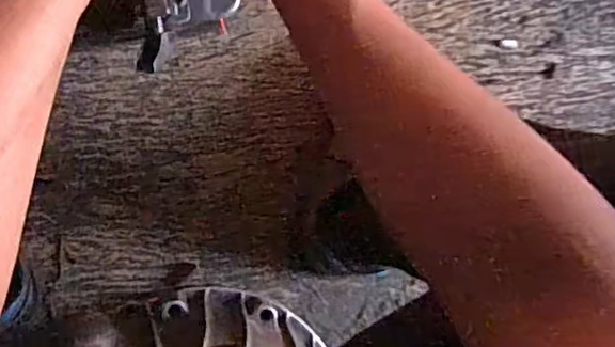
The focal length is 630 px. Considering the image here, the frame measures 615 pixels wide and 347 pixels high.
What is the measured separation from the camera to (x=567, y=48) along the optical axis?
2.572 ft

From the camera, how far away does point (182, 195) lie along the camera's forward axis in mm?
682

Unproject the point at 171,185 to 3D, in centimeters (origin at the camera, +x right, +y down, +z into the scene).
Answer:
(-14.9, 1.3, 67.8)

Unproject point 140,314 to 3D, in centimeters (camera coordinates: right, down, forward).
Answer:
(-17.2, 14.3, 64.6)

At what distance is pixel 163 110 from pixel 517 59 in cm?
41.2

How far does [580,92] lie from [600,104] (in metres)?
0.027

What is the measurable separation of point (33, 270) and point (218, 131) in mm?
243

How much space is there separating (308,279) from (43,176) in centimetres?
30.8

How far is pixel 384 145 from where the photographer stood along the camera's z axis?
342mm

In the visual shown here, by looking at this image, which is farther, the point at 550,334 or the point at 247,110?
the point at 247,110

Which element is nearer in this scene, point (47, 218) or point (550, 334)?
point (550, 334)

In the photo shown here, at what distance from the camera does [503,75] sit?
2.515ft

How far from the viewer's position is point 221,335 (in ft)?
2.002

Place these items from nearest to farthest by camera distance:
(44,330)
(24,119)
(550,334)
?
(24,119) < (550,334) < (44,330)

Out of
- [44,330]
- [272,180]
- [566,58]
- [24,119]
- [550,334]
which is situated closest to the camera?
[24,119]

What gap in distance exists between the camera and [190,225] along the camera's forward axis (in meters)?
0.687

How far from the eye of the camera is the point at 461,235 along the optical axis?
0.329m

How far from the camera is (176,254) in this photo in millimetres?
684

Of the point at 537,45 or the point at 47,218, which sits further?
the point at 537,45

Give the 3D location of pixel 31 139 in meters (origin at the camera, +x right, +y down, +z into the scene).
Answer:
(-0.106, -0.013, 0.230)

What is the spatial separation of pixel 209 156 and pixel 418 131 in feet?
1.284

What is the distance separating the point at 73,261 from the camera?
0.652m

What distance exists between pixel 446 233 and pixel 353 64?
96mm
